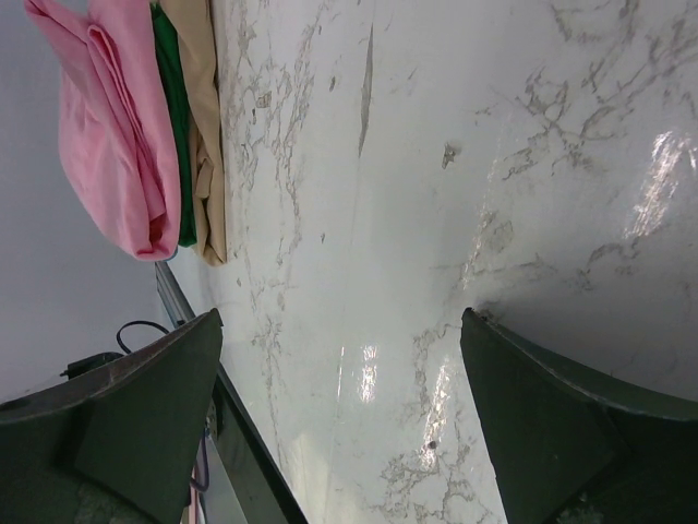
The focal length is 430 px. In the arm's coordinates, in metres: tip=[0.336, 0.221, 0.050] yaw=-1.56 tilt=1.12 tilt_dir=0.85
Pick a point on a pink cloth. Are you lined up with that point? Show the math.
Pink cloth: pixel (117, 150)
Where the gripper would land if lowered straight down: (427, 302)
Gap right in the picture ≈ -0.270 m
Gap up in the picture ≈ 0.068 m
Picture right, in the arm's axes = (cos(yaw), sin(yaw)) = (cos(-1.56), sin(-1.56)) = (0.011, -1.000)
Picture up, in the arm's axes = (-sin(yaw), cos(yaw)) = (1.000, 0.011)
Move = gap right × picture right + gap up × picture up = -0.270 × (0.011, -1.000) + 0.068 × (1.000, 0.011) = (0.065, 0.271) m
Goal = tip + move = (0.336, 0.221) + (0.065, 0.271) = (0.401, 0.492) m
Length of the move = √(0.065² + 0.271²) = 0.279 m
Lined up (within 0.02 m)? 0.279 ≥ 0.02, so no
